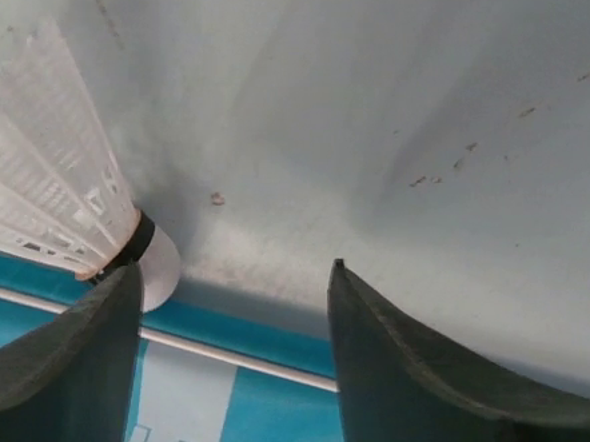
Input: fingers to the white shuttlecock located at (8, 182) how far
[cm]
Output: roughly 6.0 cm
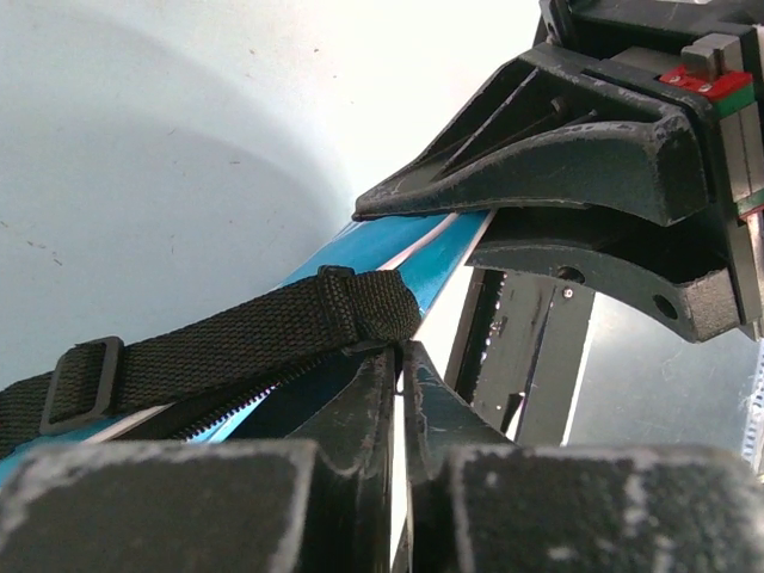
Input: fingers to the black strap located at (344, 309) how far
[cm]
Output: roughly 2.8 cm
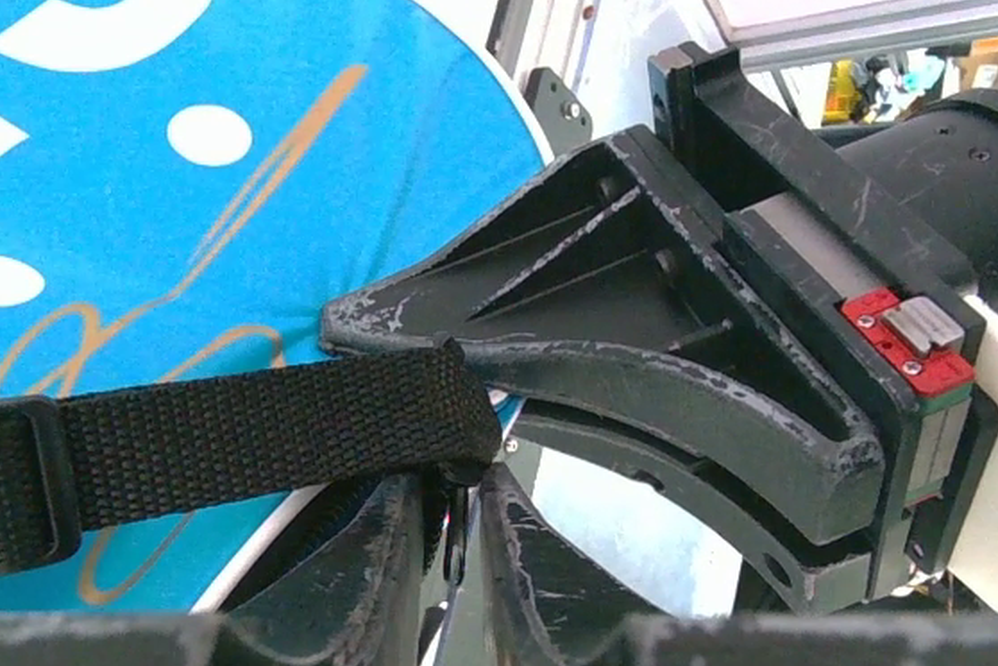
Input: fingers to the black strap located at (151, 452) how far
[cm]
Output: roughly 5.8 cm
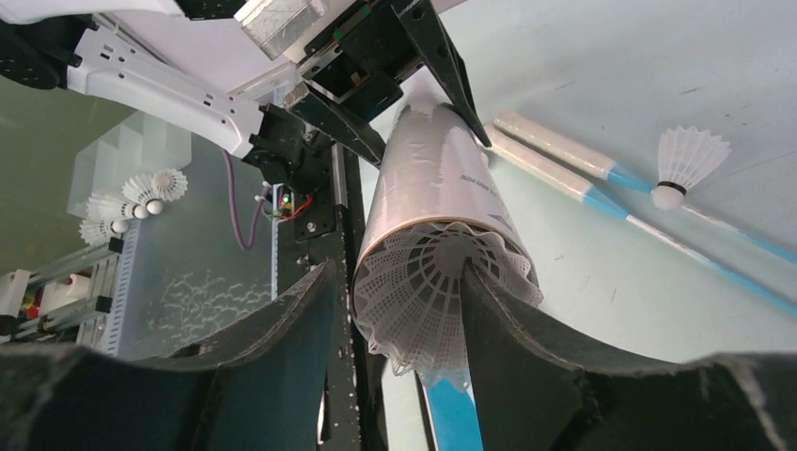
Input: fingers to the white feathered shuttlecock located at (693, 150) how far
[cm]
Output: roughly 38.2 cm
